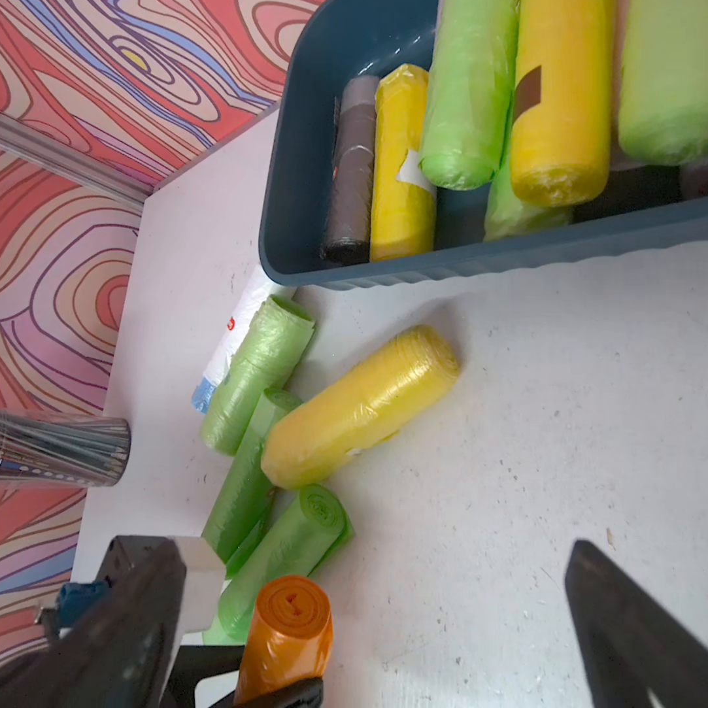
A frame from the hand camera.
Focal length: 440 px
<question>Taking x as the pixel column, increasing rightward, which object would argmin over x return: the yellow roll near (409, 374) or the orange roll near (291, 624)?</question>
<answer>The orange roll</answer>
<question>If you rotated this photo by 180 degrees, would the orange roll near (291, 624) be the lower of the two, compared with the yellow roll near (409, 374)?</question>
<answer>No</answer>
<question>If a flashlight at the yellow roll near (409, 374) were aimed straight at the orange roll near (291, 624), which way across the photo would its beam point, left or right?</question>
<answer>Left</answer>
